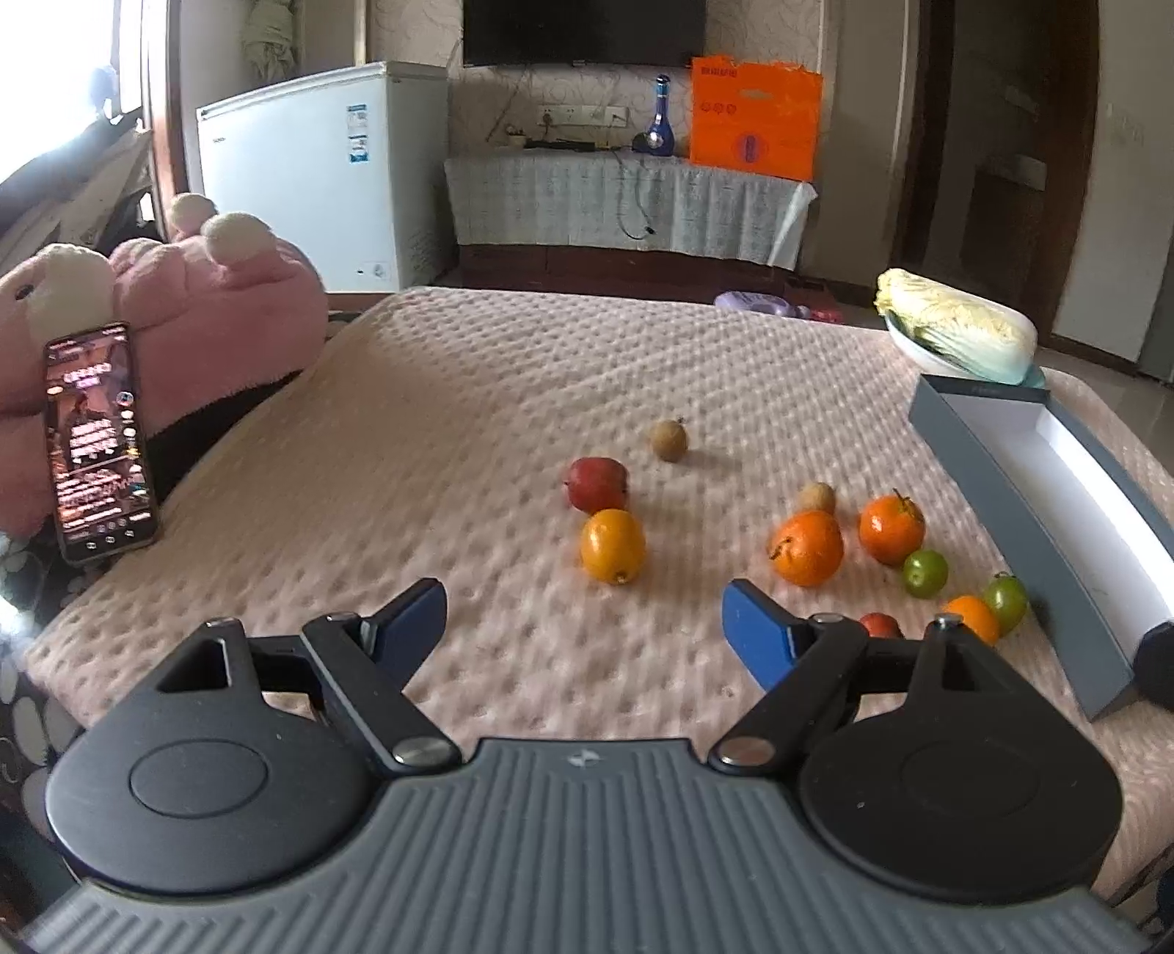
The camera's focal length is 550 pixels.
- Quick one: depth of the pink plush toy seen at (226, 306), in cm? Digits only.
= 33.7
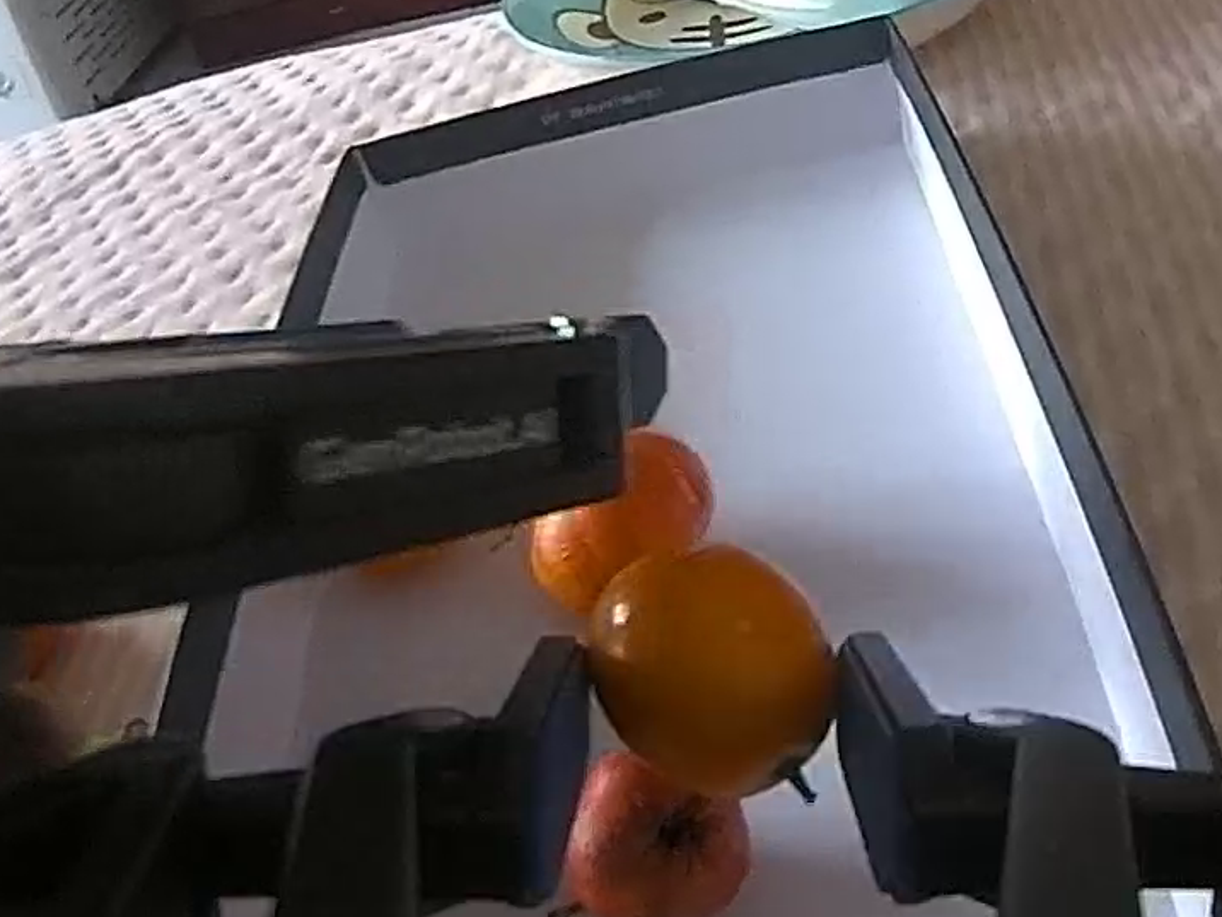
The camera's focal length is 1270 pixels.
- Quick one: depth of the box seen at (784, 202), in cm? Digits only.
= 37.5
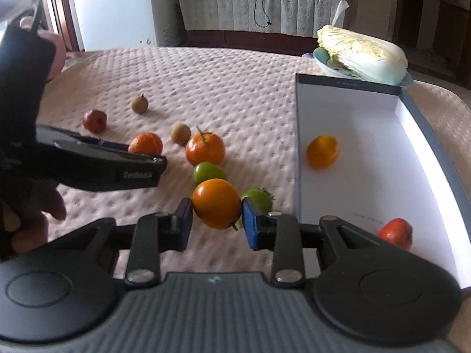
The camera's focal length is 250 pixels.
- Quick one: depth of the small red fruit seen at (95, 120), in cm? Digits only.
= 31.2
